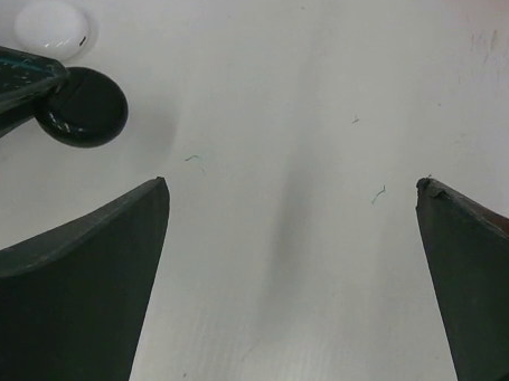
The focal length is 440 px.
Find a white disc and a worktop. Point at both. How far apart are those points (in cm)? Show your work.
White disc: at (52, 28), depth ≈ 30.8 cm
Worktop: at (309, 36), depth ≈ 35.4 cm
Offset across the image ≈ 18.4 cm
Depth offset = 35.4 - 30.8 = 4.6 cm
Distance = √(offset across the image² + depth offset²) = √(18.4² + 4.6²) = 19.0 cm
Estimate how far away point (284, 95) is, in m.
0.332
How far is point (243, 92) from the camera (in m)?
0.329
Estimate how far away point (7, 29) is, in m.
0.323
